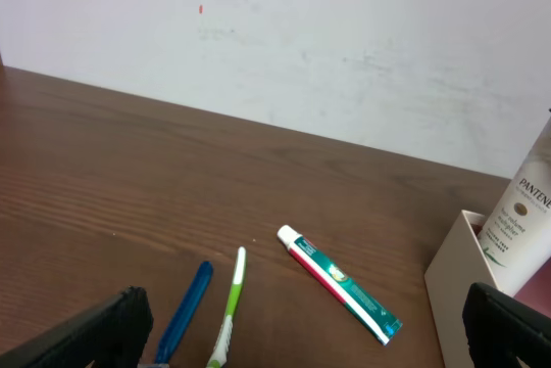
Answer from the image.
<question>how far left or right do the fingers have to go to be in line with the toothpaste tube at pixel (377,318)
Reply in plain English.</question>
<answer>Should be 6.7 cm to the right.</answer>
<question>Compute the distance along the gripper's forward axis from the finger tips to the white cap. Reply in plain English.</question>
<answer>21.2 cm or so.</answer>
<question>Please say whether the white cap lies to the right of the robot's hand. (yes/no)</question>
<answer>No</answer>
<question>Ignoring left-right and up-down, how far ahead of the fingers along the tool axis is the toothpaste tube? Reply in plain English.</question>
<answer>Looks like 13.6 cm.</answer>
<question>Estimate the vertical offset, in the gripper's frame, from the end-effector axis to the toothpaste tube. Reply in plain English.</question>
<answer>Should be 15.7 cm down.</answer>
